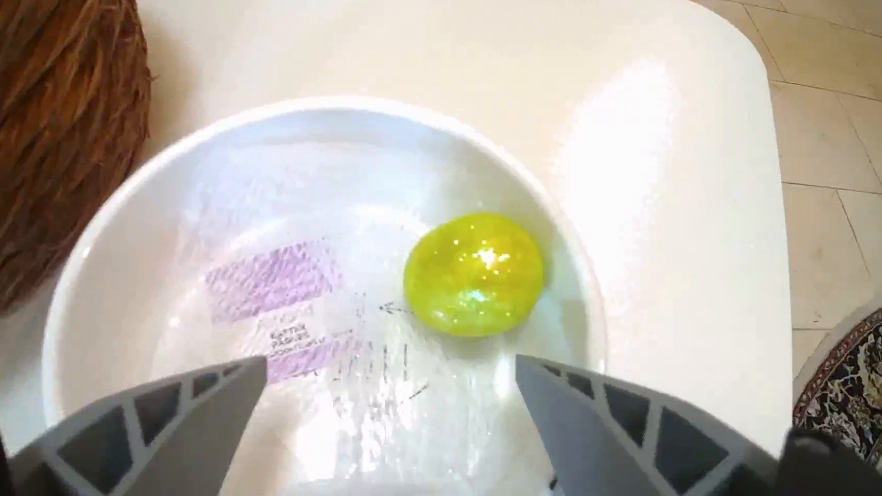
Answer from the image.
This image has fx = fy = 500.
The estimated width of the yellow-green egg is 0.040 m.
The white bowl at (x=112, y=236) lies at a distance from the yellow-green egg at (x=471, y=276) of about 0.100 m.
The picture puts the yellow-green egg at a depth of 0.132 m.
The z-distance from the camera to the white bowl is 0.136 m.
